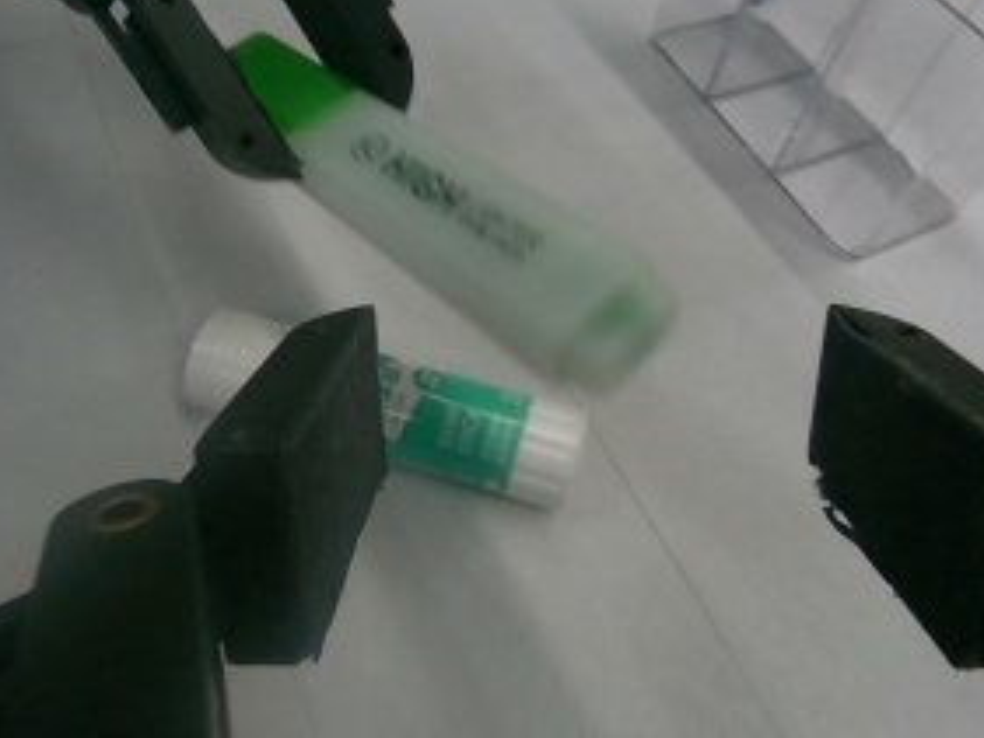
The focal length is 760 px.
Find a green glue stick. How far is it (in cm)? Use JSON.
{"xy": [565, 292], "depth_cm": 11.9}
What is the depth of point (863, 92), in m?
0.22
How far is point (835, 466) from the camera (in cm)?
9.3
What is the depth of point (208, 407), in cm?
18.7
